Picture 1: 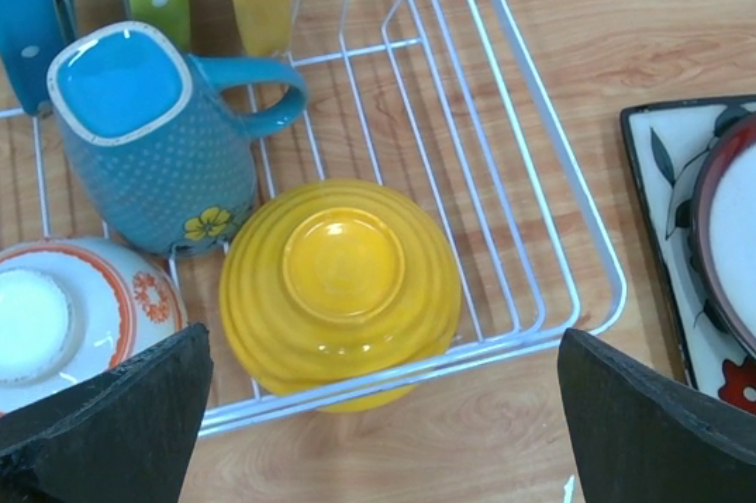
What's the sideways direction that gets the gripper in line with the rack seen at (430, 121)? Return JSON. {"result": "right"}
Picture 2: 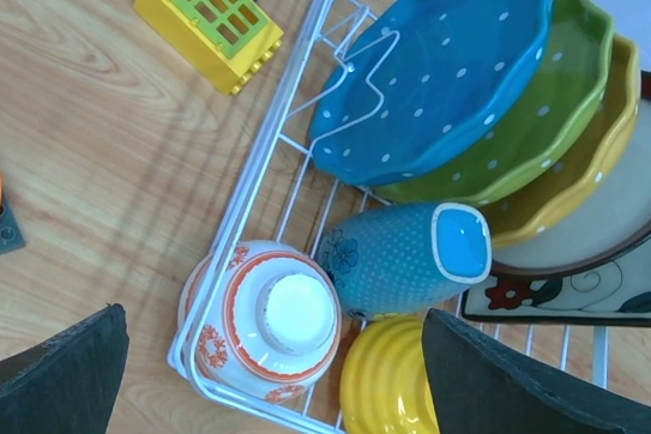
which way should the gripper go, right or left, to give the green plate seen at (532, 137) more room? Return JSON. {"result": "left"}
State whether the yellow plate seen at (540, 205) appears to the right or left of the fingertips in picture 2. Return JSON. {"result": "right"}
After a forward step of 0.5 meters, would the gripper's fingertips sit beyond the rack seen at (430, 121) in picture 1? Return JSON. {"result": true}
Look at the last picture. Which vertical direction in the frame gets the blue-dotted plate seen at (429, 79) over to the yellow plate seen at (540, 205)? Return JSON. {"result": "down"}
